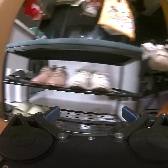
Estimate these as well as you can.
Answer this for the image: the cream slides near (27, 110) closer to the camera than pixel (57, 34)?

Yes.

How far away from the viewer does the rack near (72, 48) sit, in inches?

~15.6 inches.

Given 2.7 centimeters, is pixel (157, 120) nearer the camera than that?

No.

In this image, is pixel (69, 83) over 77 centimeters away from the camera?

No.

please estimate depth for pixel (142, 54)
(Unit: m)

~0.384 meters.

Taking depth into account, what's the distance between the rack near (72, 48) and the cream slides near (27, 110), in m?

~0.489 meters.

